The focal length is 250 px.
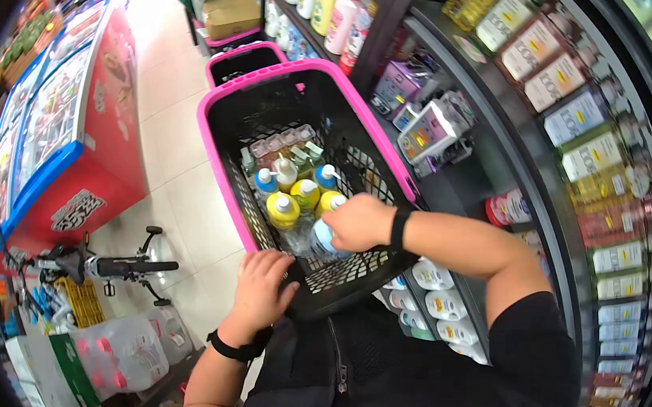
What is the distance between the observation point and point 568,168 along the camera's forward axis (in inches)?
11.12

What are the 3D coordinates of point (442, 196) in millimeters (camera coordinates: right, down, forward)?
(341, -21, 664)

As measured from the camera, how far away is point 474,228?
0.961 feet

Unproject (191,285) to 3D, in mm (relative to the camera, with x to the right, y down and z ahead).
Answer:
(-748, 448, 1164)

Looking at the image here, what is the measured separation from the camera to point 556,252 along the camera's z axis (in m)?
0.289

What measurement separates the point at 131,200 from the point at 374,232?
1369 mm

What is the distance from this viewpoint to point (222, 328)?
13.12 inches

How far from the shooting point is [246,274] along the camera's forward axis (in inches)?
15.08

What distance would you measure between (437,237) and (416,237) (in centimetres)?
3.0

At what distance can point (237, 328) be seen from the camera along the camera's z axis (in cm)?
33.0

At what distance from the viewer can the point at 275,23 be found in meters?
0.958

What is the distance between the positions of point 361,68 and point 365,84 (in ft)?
0.155

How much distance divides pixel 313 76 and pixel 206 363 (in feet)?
2.598

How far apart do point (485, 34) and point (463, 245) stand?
0.404 metres

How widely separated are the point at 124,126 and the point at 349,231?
144.6 cm

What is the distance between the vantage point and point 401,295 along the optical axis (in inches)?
45.91

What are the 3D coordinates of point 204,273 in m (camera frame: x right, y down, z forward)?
(-0.656, 0.370, 1.173)

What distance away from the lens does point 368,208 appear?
374 millimetres
